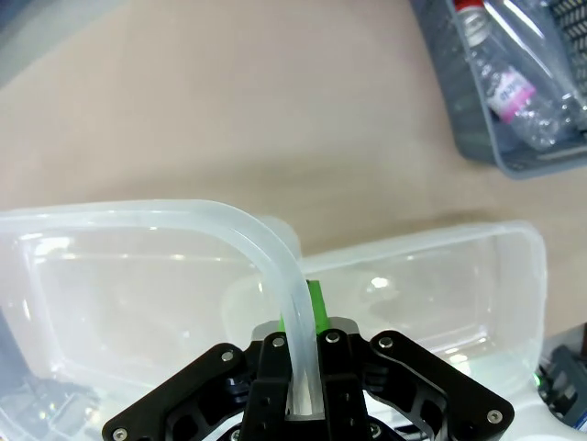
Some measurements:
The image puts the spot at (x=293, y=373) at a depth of 99 mm.
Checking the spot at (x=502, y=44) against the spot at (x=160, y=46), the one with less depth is the spot at (x=502, y=44).
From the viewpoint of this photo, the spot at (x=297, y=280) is 120 mm away.
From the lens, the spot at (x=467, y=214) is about 348 mm away.
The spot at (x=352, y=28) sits 319 mm from the camera.
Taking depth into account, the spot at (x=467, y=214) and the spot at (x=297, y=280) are 304 mm apart.
